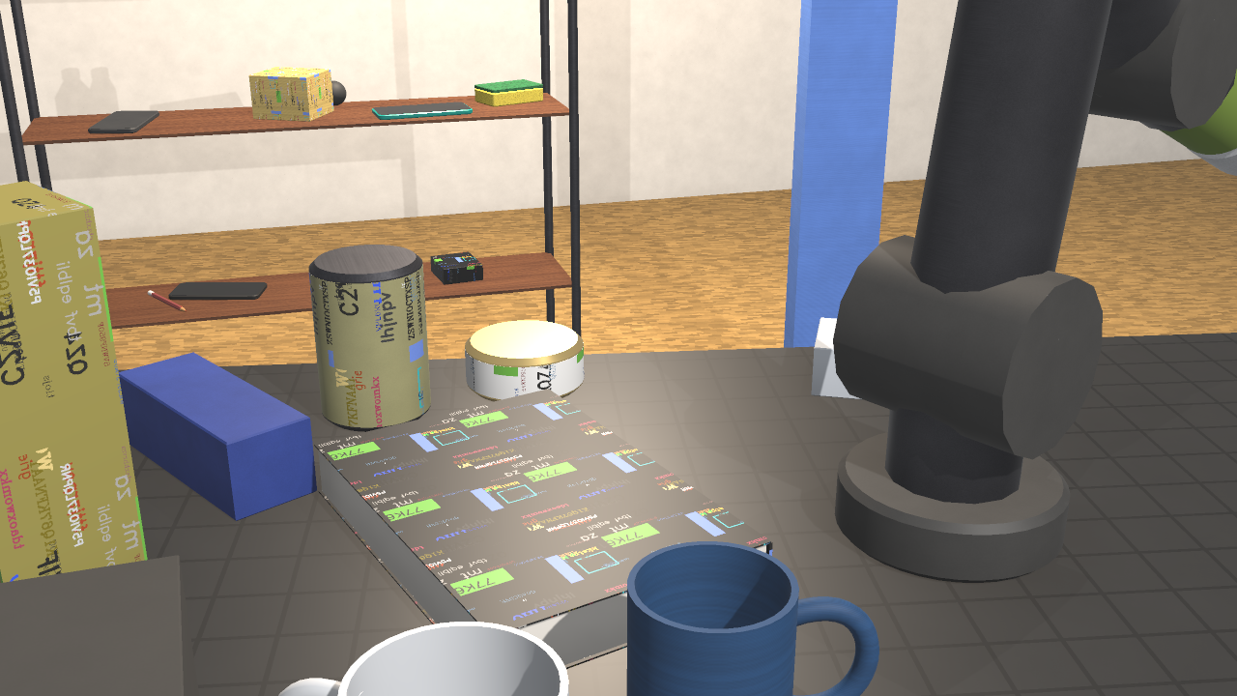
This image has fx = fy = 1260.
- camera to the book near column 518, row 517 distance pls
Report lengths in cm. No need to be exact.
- Roughly 67 cm.
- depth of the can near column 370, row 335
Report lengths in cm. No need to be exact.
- Roughly 81 cm.
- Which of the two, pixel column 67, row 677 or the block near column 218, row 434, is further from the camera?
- The block near column 218, row 434.
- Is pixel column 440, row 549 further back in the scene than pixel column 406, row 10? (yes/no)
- No.
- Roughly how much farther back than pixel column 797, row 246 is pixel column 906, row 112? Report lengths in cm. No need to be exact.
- Roughly 218 cm.
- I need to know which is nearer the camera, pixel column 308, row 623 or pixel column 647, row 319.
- Pixel column 308, row 623.
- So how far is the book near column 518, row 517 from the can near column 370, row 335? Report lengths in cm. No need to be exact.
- Roughly 21 cm.
